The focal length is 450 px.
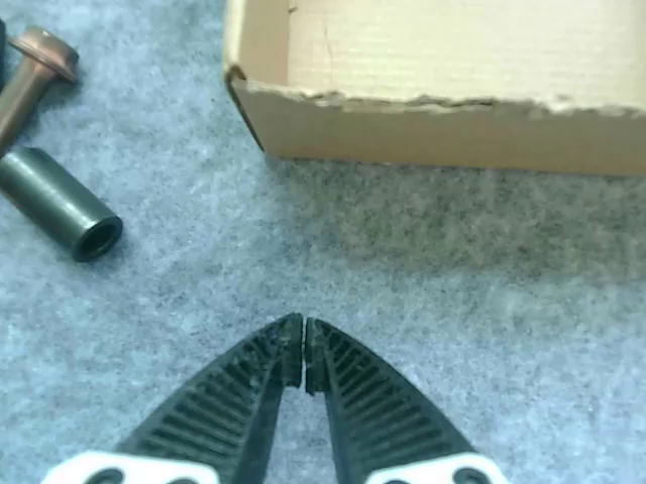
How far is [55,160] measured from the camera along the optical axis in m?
0.14

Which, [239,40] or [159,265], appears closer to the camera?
[239,40]

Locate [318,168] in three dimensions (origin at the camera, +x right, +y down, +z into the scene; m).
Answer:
(-0.005, -0.023, 0.144)

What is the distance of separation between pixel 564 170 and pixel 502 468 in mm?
90

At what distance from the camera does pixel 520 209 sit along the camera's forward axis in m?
0.14

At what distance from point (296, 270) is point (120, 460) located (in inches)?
2.97

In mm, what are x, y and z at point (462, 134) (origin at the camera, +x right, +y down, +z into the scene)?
(31, -26, 111)

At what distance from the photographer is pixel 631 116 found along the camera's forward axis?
9.5 centimetres

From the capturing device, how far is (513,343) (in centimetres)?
13.5

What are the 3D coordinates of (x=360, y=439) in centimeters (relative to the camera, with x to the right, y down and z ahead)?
(0.5, 3.7, 8.5)

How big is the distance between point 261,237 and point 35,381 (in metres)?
0.08

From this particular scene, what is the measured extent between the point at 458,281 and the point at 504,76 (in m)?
0.07

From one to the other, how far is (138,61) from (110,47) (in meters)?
0.01

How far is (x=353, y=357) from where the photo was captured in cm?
11.0

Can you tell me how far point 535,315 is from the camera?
0.14 metres

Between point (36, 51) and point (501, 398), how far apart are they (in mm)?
172

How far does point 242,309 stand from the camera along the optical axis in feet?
0.45

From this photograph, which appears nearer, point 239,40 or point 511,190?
point 239,40

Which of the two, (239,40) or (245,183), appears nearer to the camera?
(239,40)

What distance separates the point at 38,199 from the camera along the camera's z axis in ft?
0.42

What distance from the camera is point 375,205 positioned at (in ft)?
0.47
